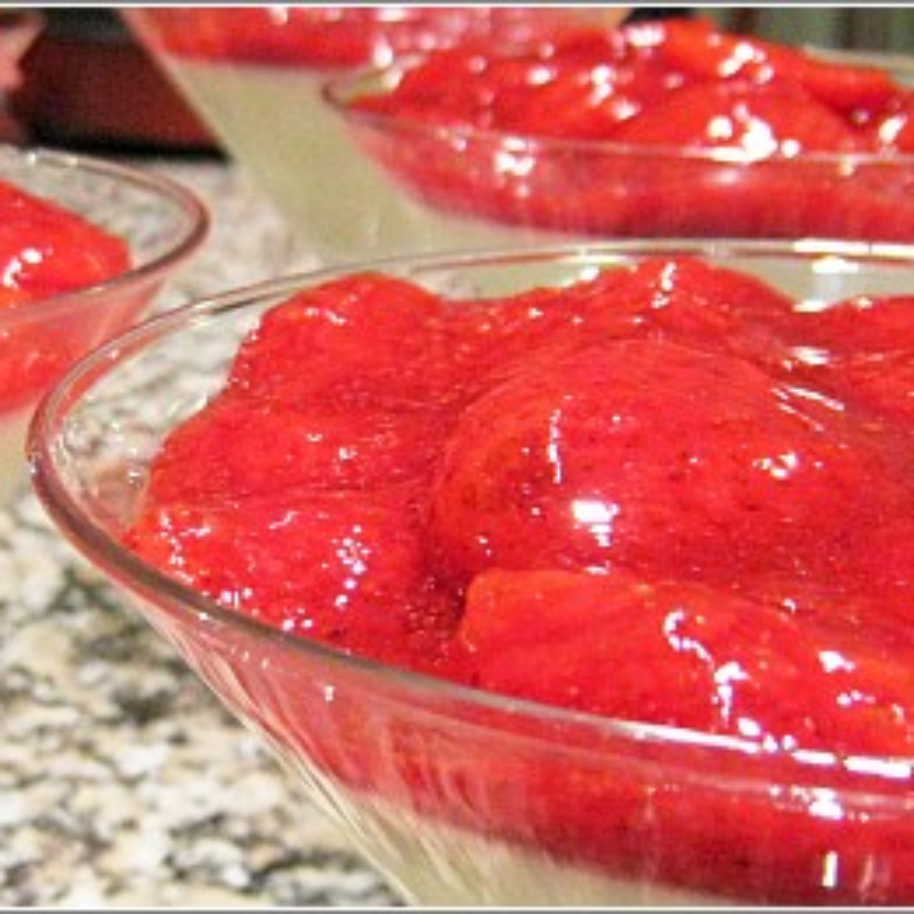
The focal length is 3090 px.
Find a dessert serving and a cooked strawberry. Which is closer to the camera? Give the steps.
Dessert serving: at (719, 145), depth ≈ 41.2 cm
Cooked strawberry: at (646, 467), depth ≈ 25.6 cm
Depths: 25.6 < 41.2
Answer: cooked strawberry
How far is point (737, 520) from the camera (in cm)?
25.5
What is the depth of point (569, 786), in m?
0.23
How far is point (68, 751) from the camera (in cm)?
43.7
